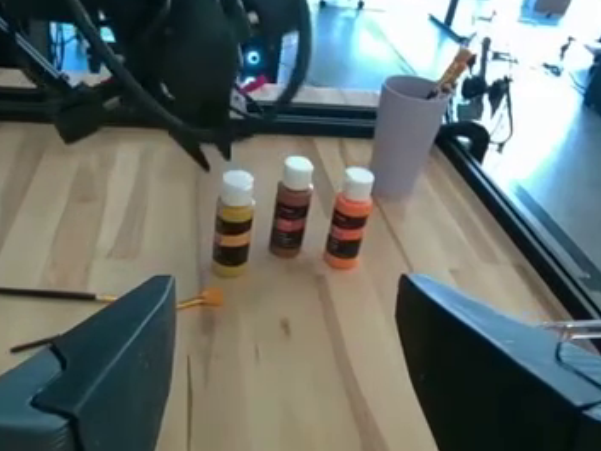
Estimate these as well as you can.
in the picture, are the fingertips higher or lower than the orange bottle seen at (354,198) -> lower
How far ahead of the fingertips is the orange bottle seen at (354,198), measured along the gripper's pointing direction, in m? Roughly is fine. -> 0.38 metres
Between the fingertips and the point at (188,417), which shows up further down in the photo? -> the point at (188,417)
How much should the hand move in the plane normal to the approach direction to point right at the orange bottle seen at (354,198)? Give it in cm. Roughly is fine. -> 9 centimetres to the right; 11 centimetres down
